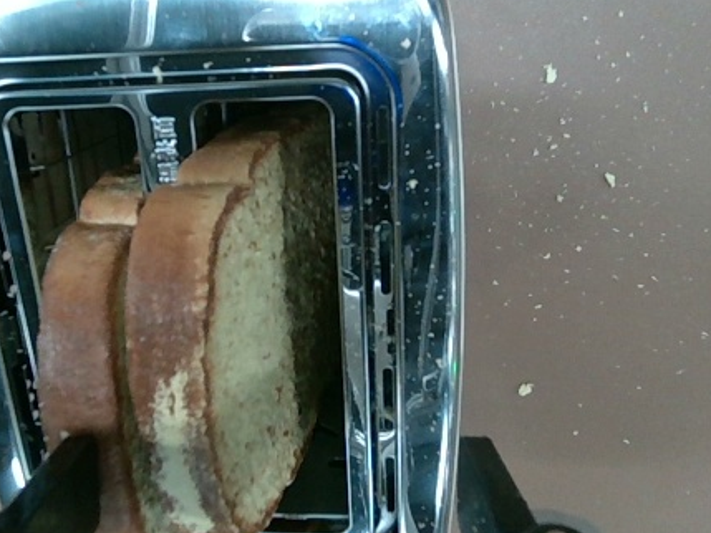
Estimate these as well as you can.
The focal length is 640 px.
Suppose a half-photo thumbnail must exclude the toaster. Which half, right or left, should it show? Right
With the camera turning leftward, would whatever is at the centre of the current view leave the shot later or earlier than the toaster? Earlier
